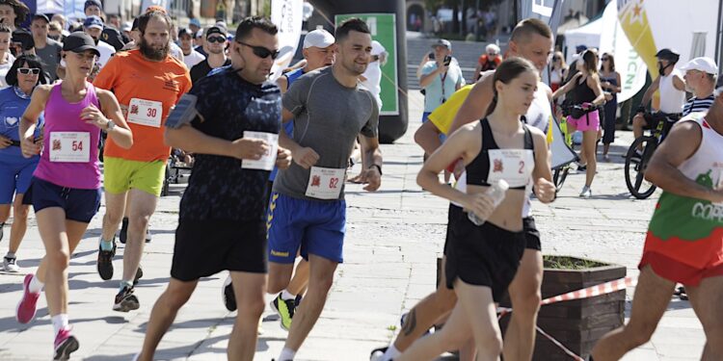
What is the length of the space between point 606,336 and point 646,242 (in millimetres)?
488

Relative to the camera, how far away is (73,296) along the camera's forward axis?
14915 mm

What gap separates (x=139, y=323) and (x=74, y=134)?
1407 millimetres

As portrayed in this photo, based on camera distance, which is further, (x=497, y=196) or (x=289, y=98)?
(x=289, y=98)

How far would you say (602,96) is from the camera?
30354 mm

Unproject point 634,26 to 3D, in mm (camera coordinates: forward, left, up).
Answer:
(39242, -4719, 2663)

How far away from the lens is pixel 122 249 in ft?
61.8

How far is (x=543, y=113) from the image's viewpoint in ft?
36.0

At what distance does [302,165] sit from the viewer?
1118cm

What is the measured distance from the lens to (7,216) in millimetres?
17312

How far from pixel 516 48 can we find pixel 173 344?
106 inches

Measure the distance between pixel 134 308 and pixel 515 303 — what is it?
4110 mm

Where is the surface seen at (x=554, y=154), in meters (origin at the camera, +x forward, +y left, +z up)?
(16.54, -1.41, 0.19)

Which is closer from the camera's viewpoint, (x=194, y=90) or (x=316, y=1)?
(x=194, y=90)

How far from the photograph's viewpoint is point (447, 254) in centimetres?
993

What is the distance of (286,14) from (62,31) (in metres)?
8.36

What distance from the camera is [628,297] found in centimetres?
1616

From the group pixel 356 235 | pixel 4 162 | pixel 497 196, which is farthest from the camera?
pixel 356 235

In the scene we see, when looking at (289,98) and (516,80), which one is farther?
(289,98)

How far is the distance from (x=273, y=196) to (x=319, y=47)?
198 centimetres

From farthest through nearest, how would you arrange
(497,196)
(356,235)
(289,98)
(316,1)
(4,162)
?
(316,1) → (356,235) → (4,162) → (289,98) → (497,196)

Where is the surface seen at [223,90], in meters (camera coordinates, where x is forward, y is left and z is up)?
(9.85, 0.60, 0.39)

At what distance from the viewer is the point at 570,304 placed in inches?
450
